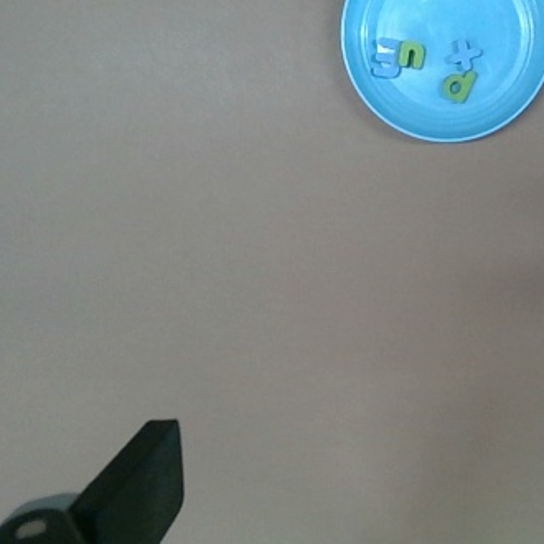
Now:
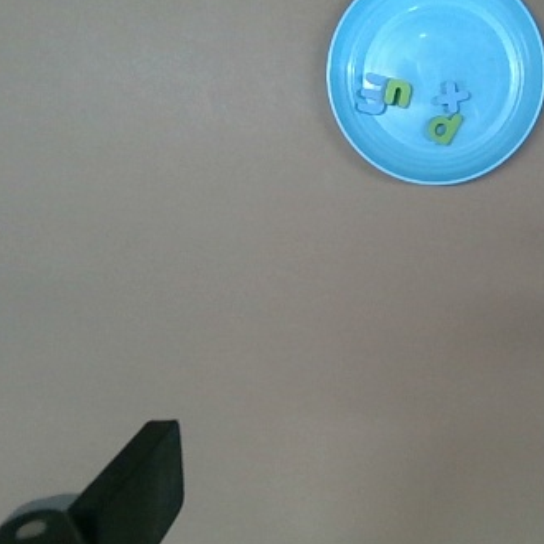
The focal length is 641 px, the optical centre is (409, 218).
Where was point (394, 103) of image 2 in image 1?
[409, 64]
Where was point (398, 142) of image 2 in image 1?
[415, 103]
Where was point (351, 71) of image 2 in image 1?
[365, 37]
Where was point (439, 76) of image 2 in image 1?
[450, 35]
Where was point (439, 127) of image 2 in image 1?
[454, 85]
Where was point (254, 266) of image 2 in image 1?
[285, 234]
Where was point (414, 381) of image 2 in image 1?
[447, 333]
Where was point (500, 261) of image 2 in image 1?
[522, 211]
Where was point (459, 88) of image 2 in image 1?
[470, 45]
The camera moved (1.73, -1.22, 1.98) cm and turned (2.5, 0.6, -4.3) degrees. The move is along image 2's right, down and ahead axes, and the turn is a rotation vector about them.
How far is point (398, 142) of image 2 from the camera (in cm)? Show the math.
Match in image 1: (415, 103)
Lens distortion: small
With the camera's turn undone = (415, 103) rotated by (-2.5, -0.6, 4.3) degrees = (416, 132)
Shift in x = 416 − 398 = 18 px
Pixels from centre = 416 − 409 = 7 px
Depth = (focal length × move right − pixels from centre × move ahead) ÷ shift = (641 × 1.73 − 7 × 1.98) ÷ 18 = (1108.93 − 13.86) ÷ 18 = 1095.07 ÷ 18 = 60.8 cm
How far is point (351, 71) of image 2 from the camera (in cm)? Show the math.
Match in image 1: (365, 37)
Lens distortion: small
With the camera's turn undone = (365, 37) rotated by (-2.5, -0.6, 4.3) degrees = (371, 64)
Shift in x = 371 − 351 = 20 px
Pixels from centre = 371 − 409 = -38 px
Depth = (focal length × move right − pixels from centre × move ahead) ÷ shift = (641 × 1.73 − (-38) × 1.98) ÷ 20 = (1108.93 − (-75.24)) ÷ 20 = 1184.17 ÷ 20 = 59.2 cm
